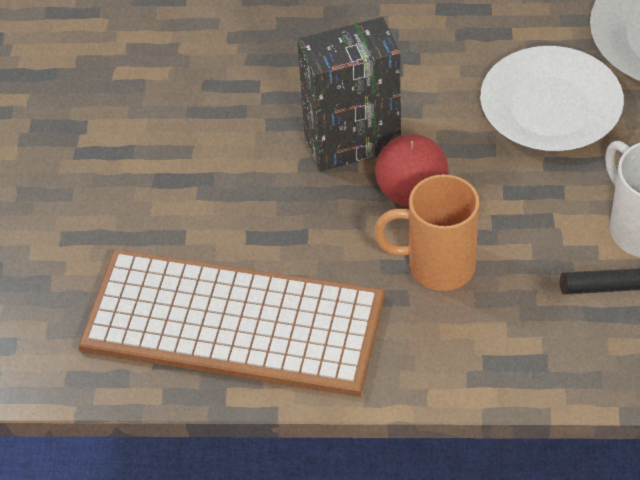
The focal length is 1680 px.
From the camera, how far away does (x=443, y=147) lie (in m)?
1.92

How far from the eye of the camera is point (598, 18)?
2.01 metres

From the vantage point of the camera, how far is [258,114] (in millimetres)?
1959

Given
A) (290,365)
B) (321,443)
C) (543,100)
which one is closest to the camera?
(290,365)

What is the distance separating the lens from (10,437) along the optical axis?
250.9 cm

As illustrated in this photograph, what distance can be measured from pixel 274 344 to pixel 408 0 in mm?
541

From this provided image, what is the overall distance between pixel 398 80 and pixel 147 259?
1.096 feet

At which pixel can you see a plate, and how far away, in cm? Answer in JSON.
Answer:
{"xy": [552, 98], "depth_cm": 194.9}

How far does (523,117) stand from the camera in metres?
1.93

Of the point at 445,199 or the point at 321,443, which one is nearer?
the point at 445,199

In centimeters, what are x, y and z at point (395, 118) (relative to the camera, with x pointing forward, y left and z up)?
(187.0, -8.4, 13.5)

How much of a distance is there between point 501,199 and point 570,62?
21.5 centimetres

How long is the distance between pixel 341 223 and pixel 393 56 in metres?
0.20

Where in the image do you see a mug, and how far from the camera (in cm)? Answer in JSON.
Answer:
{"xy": [435, 245], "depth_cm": 173.2}

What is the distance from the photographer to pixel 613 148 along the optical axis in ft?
5.93

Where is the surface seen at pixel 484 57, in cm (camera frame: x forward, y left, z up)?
(200.0, -19.6, 21.7)

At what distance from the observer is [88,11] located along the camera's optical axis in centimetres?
207.7

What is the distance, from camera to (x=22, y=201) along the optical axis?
1.89 m
